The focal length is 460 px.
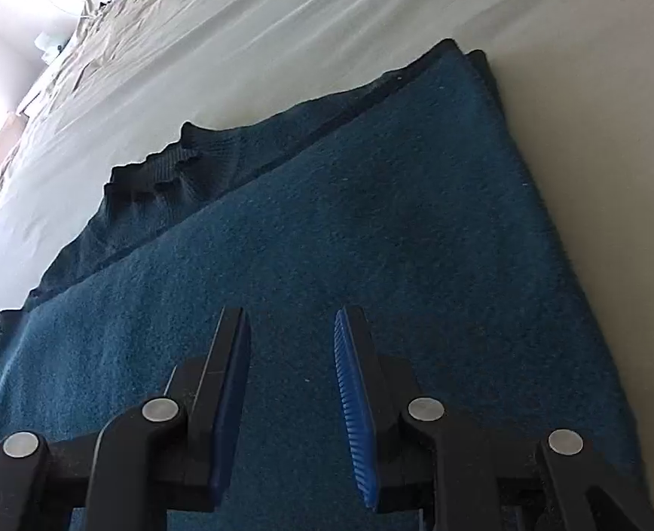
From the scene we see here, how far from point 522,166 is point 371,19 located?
223 millimetres

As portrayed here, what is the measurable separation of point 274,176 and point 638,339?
9.35 inches

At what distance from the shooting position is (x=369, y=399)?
0.087 meters

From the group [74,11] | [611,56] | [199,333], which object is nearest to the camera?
[611,56]

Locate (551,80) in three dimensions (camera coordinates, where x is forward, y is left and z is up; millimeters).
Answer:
(228, -130, 100)

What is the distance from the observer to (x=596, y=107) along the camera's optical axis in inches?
8.07

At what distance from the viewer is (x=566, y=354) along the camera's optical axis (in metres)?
0.158

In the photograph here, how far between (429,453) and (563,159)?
0.597ft

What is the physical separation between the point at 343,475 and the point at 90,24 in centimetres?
185.9

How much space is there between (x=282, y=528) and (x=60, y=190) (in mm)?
579

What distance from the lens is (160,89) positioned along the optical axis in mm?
550

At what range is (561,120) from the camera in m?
0.215

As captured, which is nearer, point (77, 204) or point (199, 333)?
point (199, 333)

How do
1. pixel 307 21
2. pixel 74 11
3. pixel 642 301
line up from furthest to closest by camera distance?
pixel 74 11 > pixel 307 21 > pixel 642 301

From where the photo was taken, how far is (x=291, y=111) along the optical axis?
0.336 metres

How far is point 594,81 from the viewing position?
211 millimetres

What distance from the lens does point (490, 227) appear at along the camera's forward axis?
0.201 m

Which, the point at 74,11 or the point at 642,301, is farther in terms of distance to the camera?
the point at 74,11

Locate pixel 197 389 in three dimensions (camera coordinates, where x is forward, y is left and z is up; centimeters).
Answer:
(8.8, 2.5, -2.5)

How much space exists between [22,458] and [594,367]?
17.2 centimetres

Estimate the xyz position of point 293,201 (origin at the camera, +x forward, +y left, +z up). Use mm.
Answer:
(282, 20, 39)

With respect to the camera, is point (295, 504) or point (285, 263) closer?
point (295, 504)

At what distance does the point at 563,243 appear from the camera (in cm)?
18.8
